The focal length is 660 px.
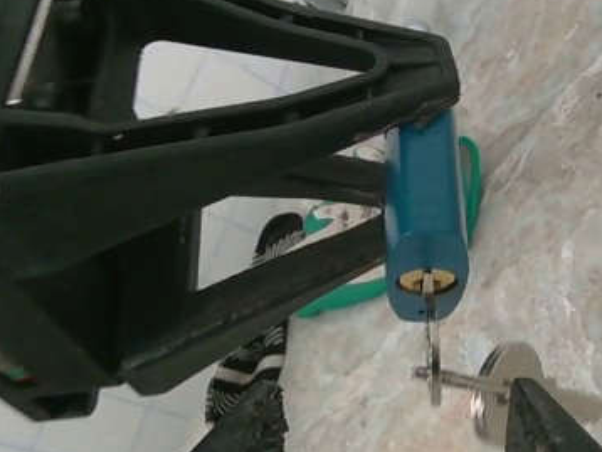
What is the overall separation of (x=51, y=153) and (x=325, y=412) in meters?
0.367

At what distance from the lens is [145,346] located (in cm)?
14.3

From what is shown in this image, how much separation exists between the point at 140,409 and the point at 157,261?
0.590m

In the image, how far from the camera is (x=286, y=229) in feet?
1.981

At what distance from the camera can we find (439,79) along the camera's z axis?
114 mm

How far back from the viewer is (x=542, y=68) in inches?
14.57

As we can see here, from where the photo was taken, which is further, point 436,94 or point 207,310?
point 207,310

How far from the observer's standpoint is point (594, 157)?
0.995ft

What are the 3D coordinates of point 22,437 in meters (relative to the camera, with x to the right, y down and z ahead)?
(-0.255, 0.195, 0.657)

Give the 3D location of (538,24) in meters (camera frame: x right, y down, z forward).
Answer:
(0.148, -0.126, 0.389)

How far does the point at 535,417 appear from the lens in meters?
0.078

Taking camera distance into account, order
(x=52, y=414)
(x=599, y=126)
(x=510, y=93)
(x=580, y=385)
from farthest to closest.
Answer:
1. (x=510, y=93)
2. (x=599, y=126)
3. (x=580, y=385)
4. (x=52, y=414)

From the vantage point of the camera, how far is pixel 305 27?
0.124 meters

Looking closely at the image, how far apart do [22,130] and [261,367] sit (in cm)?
44.5

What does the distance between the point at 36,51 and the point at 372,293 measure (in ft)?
1.140

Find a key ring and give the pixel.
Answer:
(436, 375)

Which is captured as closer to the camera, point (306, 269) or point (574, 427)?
point (574, 427)

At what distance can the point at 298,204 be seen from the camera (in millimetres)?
646
